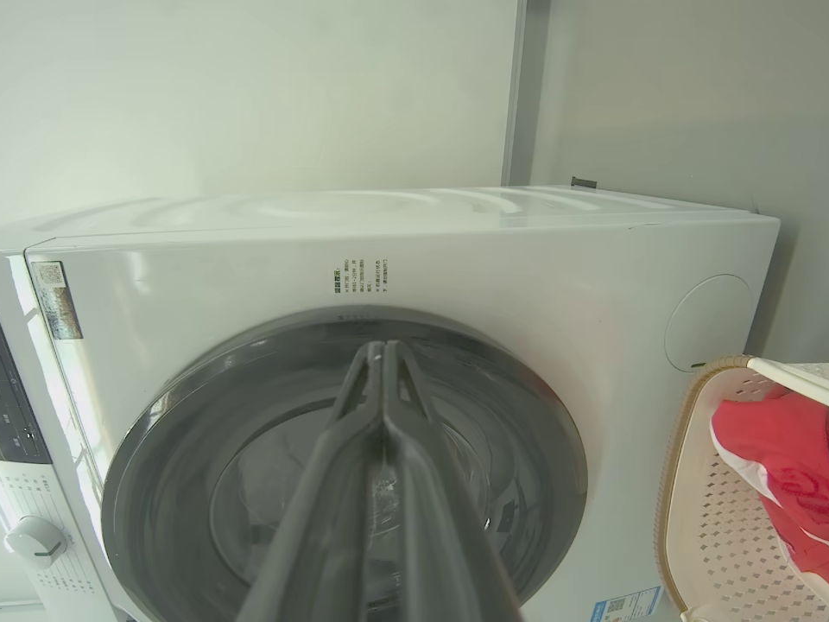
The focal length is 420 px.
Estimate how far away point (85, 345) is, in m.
0.38
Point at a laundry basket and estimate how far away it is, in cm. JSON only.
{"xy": [683, 518], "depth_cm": 46.1}
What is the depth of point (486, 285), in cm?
41.0
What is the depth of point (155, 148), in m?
0.84
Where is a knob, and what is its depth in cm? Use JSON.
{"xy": [34, 543], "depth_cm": 46.4}
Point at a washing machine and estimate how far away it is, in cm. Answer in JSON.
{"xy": [403, 250], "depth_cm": 38.9}
